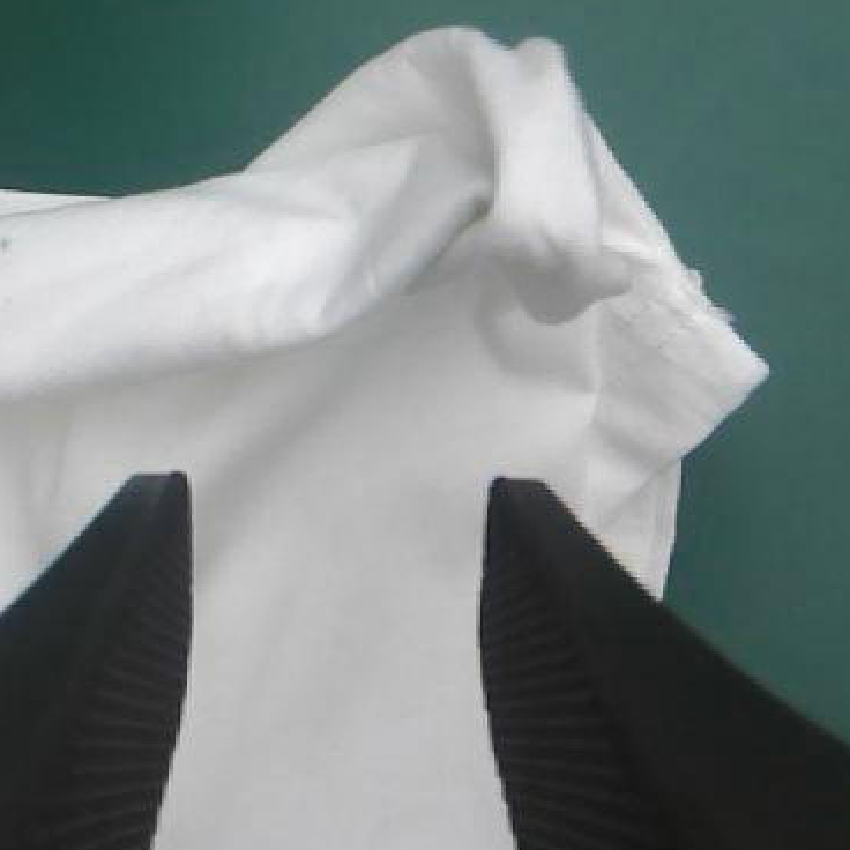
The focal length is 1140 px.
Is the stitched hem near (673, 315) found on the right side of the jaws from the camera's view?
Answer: yes
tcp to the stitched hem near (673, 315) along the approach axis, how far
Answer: The forward offset of the stitched hem near (673, 315) from the gripper's fingertips along the gripper's pointing direction is 9.2 centimeters.
